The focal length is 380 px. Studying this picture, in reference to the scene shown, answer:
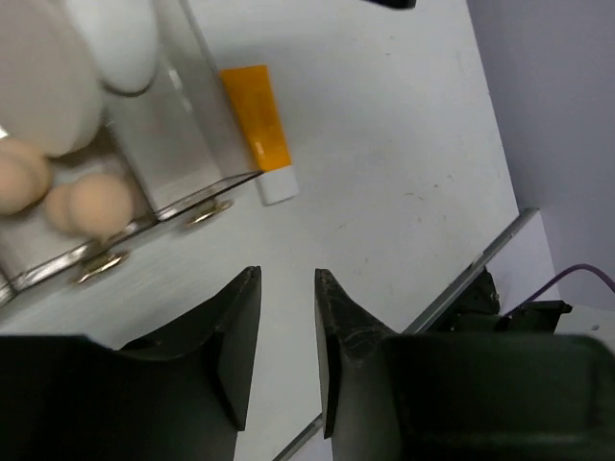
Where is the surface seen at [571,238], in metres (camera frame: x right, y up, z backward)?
(0.454, -0.007, -0.625)

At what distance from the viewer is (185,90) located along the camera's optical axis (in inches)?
11.67

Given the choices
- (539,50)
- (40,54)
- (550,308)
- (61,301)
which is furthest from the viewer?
(539,50)

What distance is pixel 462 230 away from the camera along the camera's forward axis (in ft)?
1.686

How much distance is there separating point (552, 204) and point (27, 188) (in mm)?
702

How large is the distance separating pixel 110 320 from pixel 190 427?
0.238 metres

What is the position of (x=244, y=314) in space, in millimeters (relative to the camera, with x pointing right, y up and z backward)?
(-16, -23, -108)

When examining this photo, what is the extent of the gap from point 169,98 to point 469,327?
1.388 ft

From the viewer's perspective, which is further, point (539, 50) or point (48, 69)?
point (539, 50)

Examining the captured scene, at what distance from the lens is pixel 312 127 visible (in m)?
0.368

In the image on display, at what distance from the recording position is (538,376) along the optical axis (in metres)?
0.031

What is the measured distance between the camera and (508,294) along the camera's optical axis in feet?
1.914

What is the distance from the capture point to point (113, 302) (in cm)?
26.9

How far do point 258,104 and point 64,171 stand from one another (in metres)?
0.155

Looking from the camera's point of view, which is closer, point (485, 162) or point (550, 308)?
point (550, 308)

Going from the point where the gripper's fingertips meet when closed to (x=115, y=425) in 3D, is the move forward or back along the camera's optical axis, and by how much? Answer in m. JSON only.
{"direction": "back", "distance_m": 0.106}

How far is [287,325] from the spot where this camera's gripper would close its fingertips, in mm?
217

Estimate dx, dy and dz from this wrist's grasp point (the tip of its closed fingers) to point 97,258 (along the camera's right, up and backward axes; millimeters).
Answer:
(-119, 2, -80)

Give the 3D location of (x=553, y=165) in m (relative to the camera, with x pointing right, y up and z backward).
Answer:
(0.396, 0.108, -0.585)

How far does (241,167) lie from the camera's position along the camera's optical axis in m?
0.325

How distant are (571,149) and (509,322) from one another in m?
0.310

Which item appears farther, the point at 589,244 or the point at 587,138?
the point at 589,244

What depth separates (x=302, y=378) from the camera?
0.365 meters

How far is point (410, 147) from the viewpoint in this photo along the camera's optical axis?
1.476 feet

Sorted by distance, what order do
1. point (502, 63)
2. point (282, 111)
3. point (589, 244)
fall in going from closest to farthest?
1. point (282, 111)
2. point (502, 63)
3. point (589, 244)

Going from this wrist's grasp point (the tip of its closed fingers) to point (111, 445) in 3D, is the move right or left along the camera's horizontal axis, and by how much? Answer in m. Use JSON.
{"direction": "left", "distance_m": 0.016}

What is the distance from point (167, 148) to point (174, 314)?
129 mm
